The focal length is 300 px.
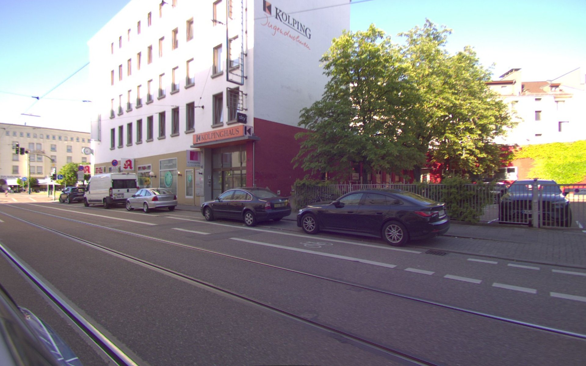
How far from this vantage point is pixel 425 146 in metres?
23.6

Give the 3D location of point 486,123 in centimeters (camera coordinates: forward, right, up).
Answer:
(2389, 1554, 442)

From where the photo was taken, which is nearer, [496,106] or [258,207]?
[258,207]

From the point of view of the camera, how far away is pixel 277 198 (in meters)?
12.0

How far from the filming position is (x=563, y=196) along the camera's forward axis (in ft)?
29.2

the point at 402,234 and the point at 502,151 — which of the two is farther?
the point at 502,151

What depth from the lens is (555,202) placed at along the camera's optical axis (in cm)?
935

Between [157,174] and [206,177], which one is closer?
[206,177]

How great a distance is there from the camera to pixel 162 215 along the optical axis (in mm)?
17112

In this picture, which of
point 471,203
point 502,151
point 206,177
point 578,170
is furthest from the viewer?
point 502,151

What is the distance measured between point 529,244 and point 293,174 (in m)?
13.9

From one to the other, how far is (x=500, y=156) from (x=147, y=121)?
3373 cm

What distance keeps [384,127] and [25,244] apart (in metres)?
14.0

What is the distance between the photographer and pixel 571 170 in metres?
27.1

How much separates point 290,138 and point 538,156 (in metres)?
24.9

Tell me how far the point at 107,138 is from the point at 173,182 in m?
14.5

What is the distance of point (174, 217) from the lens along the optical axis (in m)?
15.5

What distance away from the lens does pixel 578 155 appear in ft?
87.8

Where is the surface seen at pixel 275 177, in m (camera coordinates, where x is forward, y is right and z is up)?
(18.75, -0.81, 0.28)

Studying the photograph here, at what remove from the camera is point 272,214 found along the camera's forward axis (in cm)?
1138

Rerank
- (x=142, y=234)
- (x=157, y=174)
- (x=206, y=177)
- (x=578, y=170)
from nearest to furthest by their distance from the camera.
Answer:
(x=142, y=234), (x=206, y=177), (x=157, y=174), (x=578, y=170)

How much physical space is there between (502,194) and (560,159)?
2526cm

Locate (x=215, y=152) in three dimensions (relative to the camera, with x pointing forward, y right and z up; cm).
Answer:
(2056, -493, 192)
